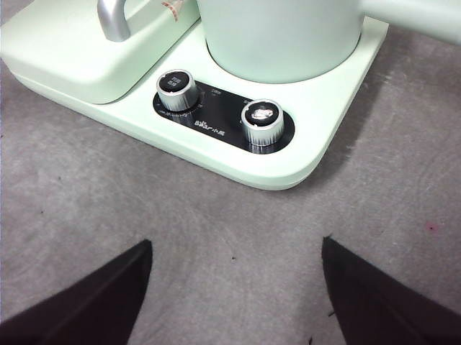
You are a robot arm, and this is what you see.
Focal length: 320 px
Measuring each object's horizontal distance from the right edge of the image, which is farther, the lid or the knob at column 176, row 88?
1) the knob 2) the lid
2) the lid
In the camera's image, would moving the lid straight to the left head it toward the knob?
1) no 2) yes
1) no
